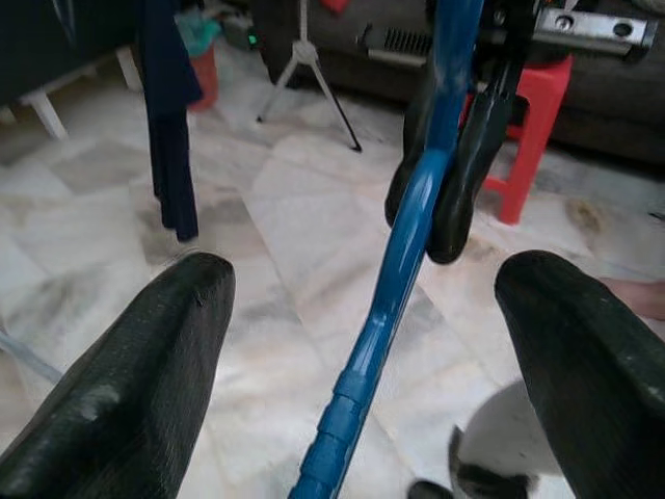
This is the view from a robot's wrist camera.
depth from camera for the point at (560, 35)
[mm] 164
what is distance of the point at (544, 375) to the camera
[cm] 8.1
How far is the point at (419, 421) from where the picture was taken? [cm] 89.2
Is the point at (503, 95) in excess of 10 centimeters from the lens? Yes
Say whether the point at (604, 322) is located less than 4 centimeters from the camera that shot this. No
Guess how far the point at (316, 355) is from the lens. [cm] 97.5
